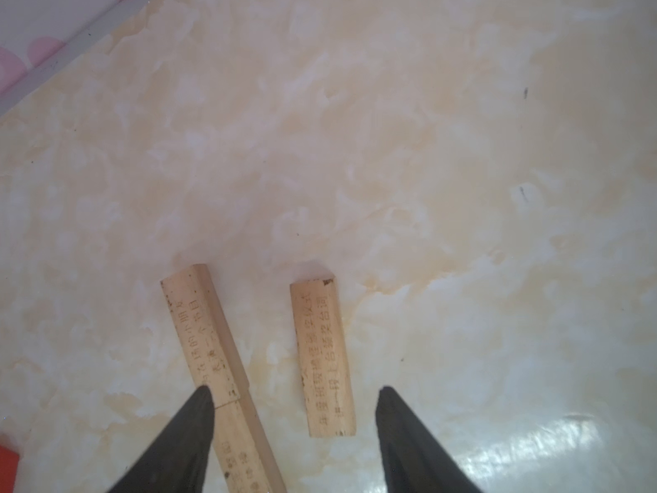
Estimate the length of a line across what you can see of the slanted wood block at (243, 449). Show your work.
Real size ≈ 2.8 cm
Edge pixels: (218, 459), (267, 441)
Apparent size = √((267 - 218)² + (459 - 441)²) = 52 px
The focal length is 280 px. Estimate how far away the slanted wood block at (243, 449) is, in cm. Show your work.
Depth = focal length × real size / apparent size = 280 × 2.8 / 52 = 15.1 cm
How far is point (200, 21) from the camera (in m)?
0.18
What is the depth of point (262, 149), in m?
0.17
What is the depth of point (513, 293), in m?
0.14
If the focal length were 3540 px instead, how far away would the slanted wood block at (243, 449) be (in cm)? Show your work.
Depth = focal length × real size / apparent size = 3540 × 2.8 / 52 = 190.6 cm
